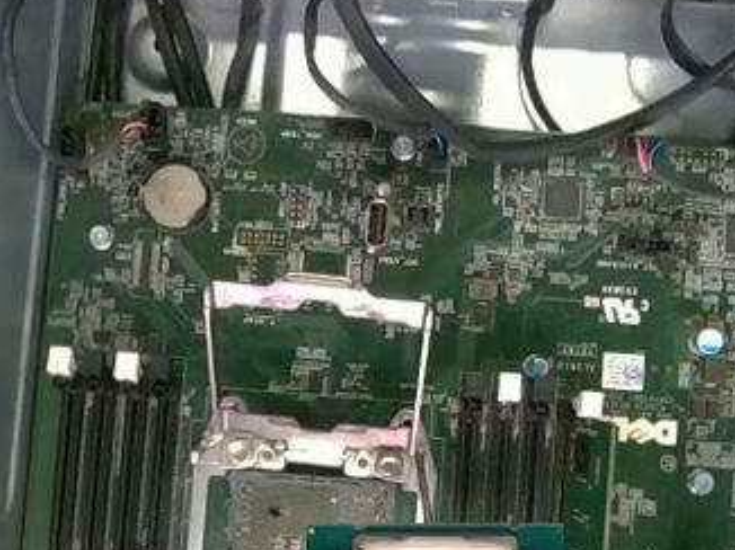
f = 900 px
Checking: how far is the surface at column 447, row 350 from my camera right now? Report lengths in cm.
28.2 cm
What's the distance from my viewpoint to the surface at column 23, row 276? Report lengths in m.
0.277 m
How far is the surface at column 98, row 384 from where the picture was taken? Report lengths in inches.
10.9 in
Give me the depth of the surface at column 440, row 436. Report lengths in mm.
280 mm
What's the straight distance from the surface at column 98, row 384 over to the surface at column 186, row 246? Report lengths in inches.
2.0 in
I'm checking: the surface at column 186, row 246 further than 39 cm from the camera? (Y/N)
N
